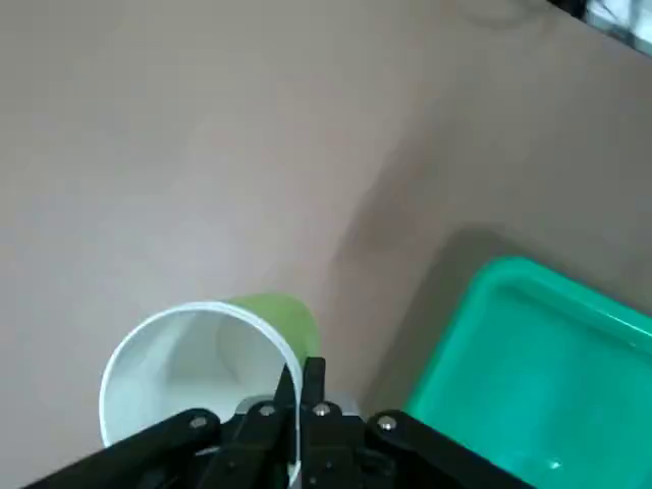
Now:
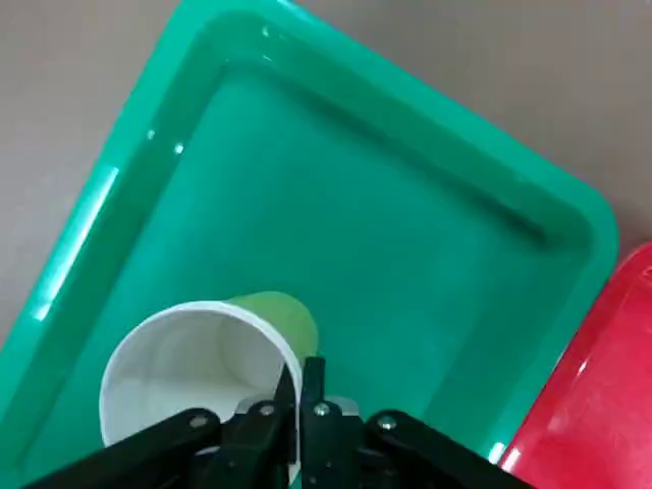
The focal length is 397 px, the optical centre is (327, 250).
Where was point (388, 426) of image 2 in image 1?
on the gripper
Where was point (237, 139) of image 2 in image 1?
[482, 323]
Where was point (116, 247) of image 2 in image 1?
[414, 392]
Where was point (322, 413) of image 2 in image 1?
on the gripper
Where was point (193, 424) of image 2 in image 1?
on the gripper
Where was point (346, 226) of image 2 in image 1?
[548, 372]
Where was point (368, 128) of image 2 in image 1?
[563, 313]
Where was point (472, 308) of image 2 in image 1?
[631, 420]
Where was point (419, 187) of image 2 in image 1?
[595, 346]
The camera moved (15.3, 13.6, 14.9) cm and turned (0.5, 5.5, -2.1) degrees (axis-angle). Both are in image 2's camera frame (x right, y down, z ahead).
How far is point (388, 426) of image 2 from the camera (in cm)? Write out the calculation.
Match in image 1: it moves with the camera, so can't triangulate
Depth ≈ 10.1 cm
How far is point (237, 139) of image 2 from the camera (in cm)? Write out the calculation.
Match in image 1: (482, 323)
Lens distortion: small
Corrected for the turn = (482, 323) rotated by (-0.5, -5.5, 2.1) degrees = (437, 329)
Disparity in x = 437 − 237 = 200 px
Pixels from centre = 437 − 327 = 110 px
Depth = (focal length × move right − pixels from centre × move ahead) ÷ disparity = (397 × 15.3 − 110 × 14.9) ÷ 200 = (6074.1 − 1639) ÷ 200 = 4435.1 ÷ 200 = 22.2 cm
